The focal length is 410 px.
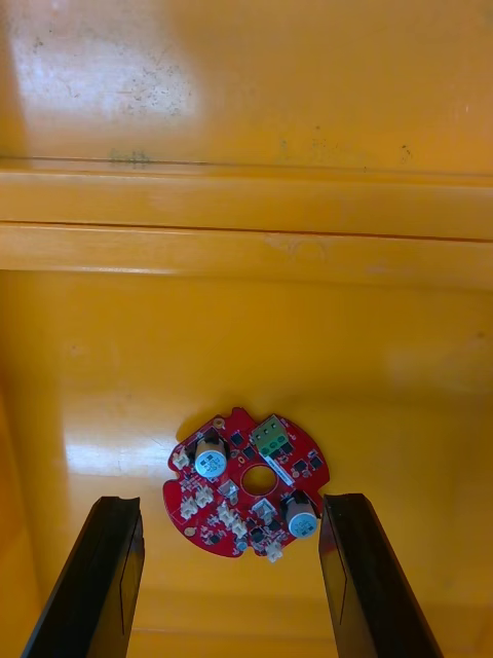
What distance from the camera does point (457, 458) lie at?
0.224m

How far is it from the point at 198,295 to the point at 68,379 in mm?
86

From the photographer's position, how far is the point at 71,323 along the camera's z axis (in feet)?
0.670

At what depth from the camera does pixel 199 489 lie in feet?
0.719

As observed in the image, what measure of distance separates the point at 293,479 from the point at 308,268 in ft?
0.472

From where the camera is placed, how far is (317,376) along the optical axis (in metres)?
0.210

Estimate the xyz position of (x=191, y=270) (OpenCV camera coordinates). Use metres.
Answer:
(-0.014, -0.015, 0.128)

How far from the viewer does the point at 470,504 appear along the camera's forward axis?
235 millimetres

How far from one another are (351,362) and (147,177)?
13.8cm

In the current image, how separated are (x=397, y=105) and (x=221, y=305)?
11.6 centimetres

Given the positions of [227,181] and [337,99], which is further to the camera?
[337,99]

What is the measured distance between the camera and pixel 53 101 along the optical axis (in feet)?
0.562

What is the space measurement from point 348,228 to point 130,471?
0.188m

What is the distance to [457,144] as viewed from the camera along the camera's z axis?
6.70 inches

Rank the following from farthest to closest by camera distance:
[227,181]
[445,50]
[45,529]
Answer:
[45,529] > [445,50] > [227,181]

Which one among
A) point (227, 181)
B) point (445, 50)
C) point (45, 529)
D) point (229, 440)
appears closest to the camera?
point (227, 181)

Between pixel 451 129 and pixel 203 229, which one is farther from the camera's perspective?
pixel 451 129

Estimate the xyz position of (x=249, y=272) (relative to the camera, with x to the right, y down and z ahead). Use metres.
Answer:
(0.004, -0.014, 0.127)

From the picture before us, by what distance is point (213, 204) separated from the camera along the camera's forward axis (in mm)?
120

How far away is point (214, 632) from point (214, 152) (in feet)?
1.020

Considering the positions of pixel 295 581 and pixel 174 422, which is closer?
pixel 174 422

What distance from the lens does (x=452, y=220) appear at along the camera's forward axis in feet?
0.390

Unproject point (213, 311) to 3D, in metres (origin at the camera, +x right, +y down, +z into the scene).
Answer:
(-0.012, -0.004, 0.199)
